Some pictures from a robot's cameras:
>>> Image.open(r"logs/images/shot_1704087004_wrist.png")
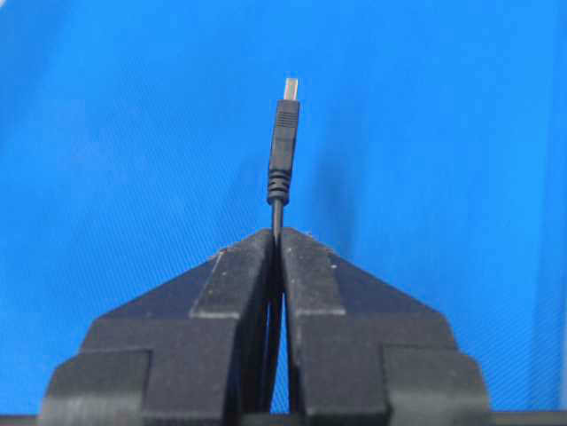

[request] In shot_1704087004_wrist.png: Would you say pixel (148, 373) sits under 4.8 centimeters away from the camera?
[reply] no
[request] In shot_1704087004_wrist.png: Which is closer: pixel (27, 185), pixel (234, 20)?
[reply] Pixel (27, 185), I think.
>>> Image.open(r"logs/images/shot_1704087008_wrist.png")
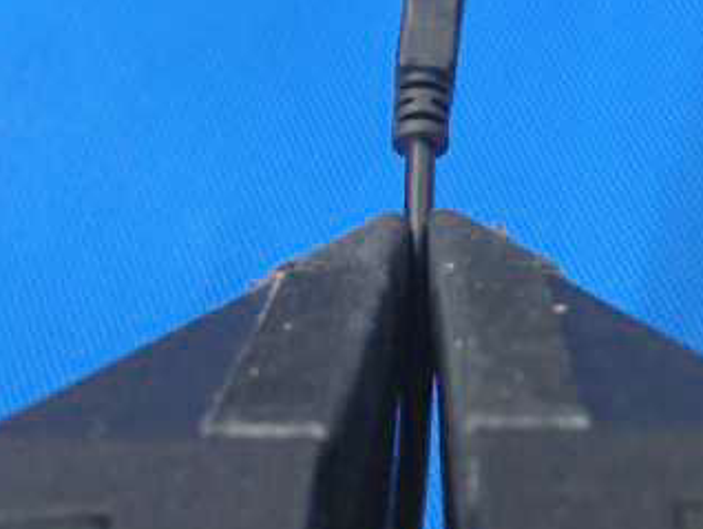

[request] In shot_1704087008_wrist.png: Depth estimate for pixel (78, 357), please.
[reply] 23.7 centimeters, roughly.
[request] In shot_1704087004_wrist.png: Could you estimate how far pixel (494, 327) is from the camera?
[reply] Roughly 18.5 centimeters.
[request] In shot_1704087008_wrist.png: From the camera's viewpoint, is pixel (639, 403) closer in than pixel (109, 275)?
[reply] yes
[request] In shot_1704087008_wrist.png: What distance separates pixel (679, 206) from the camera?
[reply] Approximately 24.3 centimeters.
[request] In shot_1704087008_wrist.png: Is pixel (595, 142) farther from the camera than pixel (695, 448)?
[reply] yes
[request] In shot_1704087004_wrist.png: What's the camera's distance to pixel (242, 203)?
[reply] Approximately 20.3 centimeters.
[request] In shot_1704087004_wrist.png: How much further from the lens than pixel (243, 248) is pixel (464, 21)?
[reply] Looks like 11.5 centimeters.
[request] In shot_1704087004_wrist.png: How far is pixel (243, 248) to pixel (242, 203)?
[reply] Around 7.8 centimeters, point to point.
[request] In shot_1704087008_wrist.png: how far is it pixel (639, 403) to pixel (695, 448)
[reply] It's about 0.8 centimeters.
